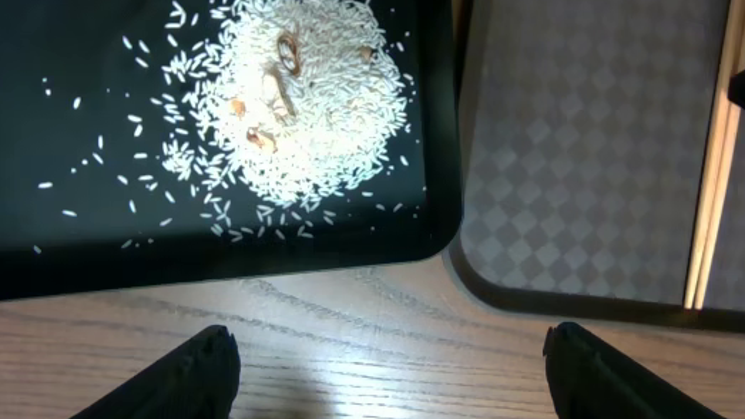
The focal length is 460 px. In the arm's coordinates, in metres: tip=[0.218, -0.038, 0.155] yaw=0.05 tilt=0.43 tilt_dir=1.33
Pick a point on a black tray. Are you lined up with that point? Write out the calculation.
Black tray: pixel (32, 14)
Where the gripper would land: (346, 232)
Error right in the image ≈ -0.163 m
Error up in the image ≈ 0.113 m
Image right, in the arm's axes = (cos(yaw), sin(yaw)) = (cos(0.05), sin(0.05)) = (0.999, 0.050)
Image up, in the arm's axes = (-sin(yaw), cos(yaw)) = (-0.050, 0.999)
Move = error right · image right + error up · image up = -0.163 · (0.999, 0.050) + 0.113 · (-0.050, 0.999) = (-0.168, 0.105) m
New position = tip + move = (0.218, -0.038) + (-0.168, 0.105) = (0.050, 0.067) m
Distance to move = √((-0.168)² + 0.105²) = 0.198 m
Lined up (within 0.02 m)? 0.198 ≥ 0.02, so no
